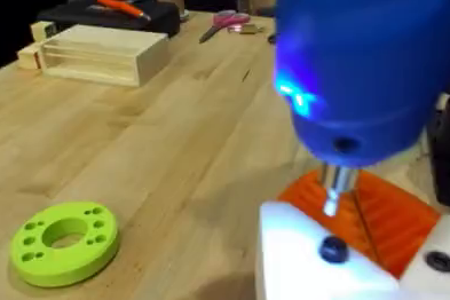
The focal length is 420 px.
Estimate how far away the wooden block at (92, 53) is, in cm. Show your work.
Real size: about 20.6 cm
Opposite edges: (42, 48), (167, 62)
Apparent size = sqrt((167 - 42)^2 + (62 - 48)^2) = 126 px
Distance = focal length * real size / apparent size = 420 * 20.6 / 126 = 68.7 cm
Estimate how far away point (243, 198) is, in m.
0.43
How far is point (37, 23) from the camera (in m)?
0.76
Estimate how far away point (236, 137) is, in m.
0.53
